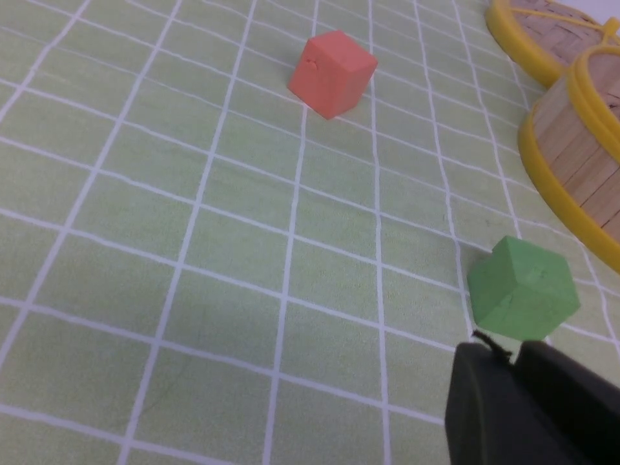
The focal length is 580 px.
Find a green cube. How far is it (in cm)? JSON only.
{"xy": [522, 288], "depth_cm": 27.2}
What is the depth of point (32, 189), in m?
0.25
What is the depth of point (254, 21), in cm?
41.5
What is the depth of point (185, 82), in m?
0.34
